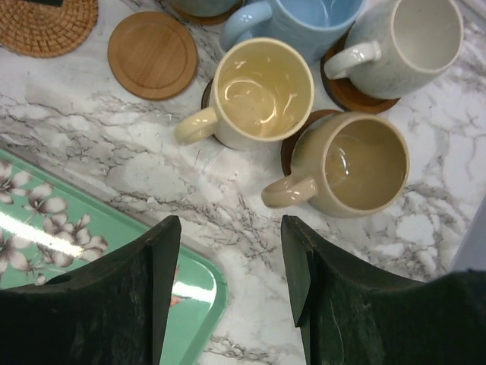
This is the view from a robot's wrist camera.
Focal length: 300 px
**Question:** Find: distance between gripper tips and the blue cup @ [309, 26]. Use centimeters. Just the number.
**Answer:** 18.6

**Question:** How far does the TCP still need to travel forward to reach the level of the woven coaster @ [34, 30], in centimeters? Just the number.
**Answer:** 22.0

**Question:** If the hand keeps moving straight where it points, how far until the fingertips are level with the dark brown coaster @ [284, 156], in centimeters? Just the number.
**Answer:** 15.6

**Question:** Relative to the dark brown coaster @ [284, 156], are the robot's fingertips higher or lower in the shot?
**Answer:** lower

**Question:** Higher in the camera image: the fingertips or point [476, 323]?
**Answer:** the fingertips

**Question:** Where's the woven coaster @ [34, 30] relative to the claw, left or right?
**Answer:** left

